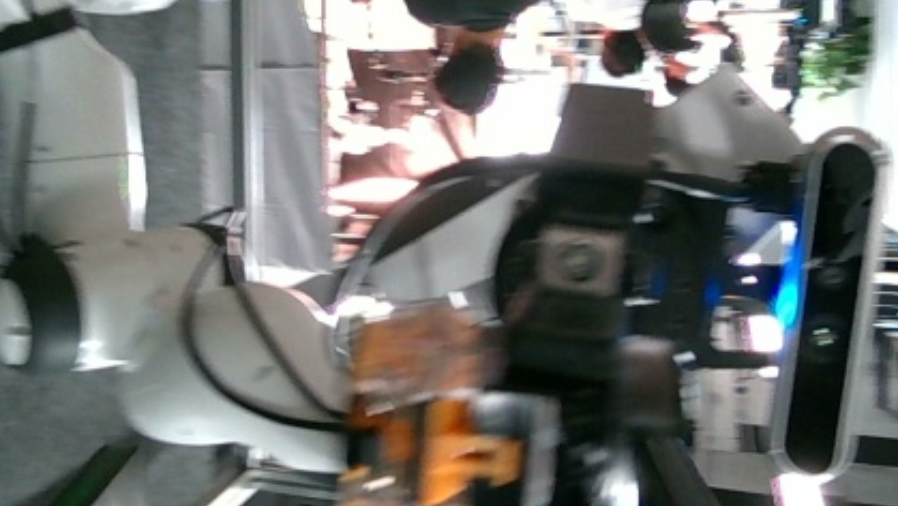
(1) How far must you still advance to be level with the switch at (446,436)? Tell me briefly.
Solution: Looks like 13.2 centimeters.
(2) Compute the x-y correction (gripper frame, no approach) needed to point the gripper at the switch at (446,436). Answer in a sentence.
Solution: Go 0.9 centimeters right and 5.5 centimeters down.
